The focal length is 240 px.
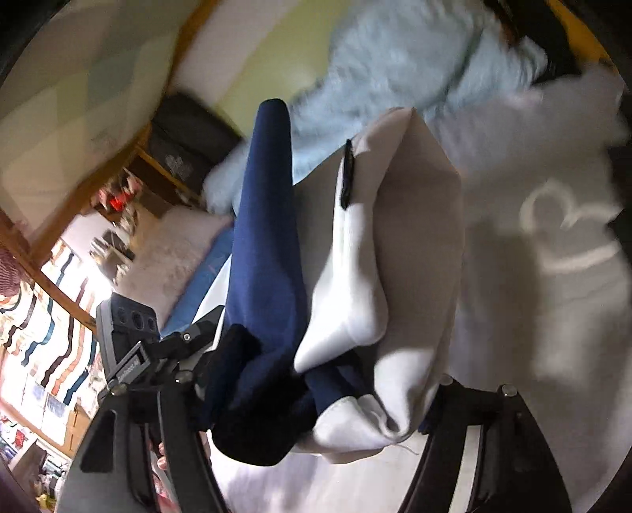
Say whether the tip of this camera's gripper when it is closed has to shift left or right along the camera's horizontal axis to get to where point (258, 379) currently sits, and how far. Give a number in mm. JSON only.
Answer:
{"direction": "left", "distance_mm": 23}

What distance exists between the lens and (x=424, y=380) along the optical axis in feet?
0.233

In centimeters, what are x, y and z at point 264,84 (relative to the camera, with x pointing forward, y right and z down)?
(78.4, -20.9, -76.2)

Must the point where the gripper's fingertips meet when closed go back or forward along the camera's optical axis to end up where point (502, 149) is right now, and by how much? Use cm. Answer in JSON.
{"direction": "forward", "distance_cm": 10.1}

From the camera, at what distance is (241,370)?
0.090 metres

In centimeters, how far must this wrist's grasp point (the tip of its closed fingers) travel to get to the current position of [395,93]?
51.0

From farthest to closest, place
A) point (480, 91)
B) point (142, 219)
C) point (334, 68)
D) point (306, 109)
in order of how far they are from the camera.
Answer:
point (142, 219) → point (306, 109) → point (334, 68) → point (480, 91)

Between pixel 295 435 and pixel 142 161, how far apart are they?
1.657 meters

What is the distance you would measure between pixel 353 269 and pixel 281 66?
102.7cm

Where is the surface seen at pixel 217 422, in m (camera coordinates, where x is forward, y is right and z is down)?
(0.073, -0.037, 0.060)

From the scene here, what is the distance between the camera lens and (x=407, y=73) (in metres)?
0.350

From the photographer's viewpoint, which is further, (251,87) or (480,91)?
(251,87)

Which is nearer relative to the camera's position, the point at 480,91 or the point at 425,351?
the point at 425,351

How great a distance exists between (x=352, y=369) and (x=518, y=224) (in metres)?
0.222

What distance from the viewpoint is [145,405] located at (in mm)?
70

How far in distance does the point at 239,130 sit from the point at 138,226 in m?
0.933

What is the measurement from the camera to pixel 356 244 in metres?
0.070

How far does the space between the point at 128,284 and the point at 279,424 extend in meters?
1.119

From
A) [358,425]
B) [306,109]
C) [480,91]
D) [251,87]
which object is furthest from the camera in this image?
[251,87]

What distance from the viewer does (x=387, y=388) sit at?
74 millimetres

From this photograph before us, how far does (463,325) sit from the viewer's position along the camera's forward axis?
0.183 meters

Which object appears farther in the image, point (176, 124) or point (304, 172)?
point (176, 124)

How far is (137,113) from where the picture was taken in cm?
75.5

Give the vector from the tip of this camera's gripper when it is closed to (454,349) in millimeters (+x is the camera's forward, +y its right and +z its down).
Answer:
(48, 122, 37)

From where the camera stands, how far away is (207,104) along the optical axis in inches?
35.48

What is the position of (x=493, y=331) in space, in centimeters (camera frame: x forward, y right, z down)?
(15.6, 15.0, 5.5)

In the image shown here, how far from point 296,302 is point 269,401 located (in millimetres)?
42
